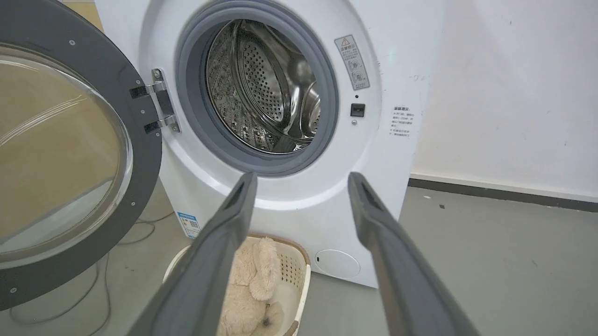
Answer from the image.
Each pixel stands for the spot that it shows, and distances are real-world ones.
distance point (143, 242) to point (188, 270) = 90.9 cm
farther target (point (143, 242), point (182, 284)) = Point (143, 242)
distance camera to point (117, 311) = 58.3 cm
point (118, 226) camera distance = 45.3 cm
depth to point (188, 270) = 6.4 cm
